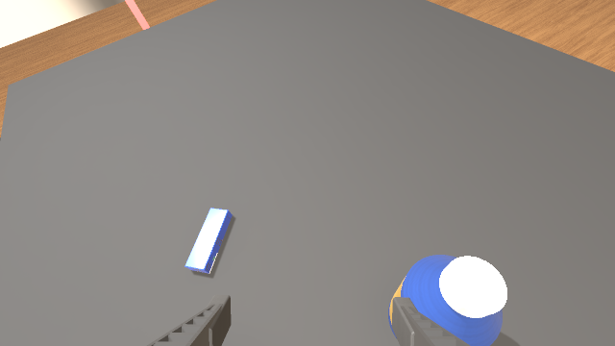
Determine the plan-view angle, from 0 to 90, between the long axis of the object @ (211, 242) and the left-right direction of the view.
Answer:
Approx. 78 degrees
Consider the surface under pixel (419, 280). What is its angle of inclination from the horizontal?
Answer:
Approx. 59 degrees
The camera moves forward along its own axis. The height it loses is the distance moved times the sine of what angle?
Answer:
Approx. 54 degrees
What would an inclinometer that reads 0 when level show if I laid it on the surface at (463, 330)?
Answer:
Approx. 59 degrees
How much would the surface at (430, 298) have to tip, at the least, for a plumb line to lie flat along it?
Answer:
Approx. 31 degrees
